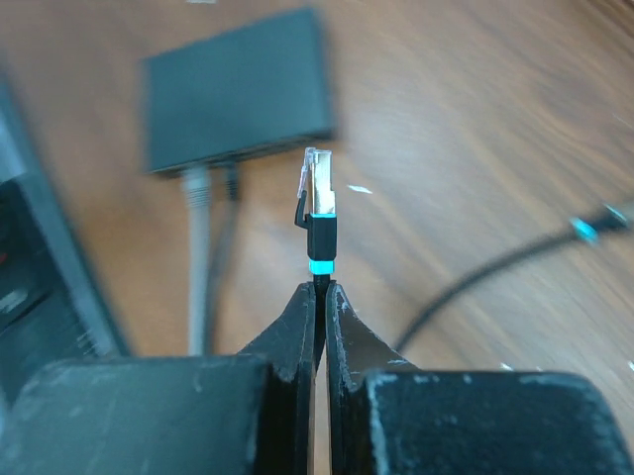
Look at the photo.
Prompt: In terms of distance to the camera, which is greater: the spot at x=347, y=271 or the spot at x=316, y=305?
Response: The spot at x=347, y=271

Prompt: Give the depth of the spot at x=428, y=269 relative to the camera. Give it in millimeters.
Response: 260mm

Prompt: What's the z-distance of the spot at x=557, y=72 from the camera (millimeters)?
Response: 249mm

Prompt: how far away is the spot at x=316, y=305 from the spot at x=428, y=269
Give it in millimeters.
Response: 149mm

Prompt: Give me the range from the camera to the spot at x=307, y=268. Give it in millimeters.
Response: 285mm

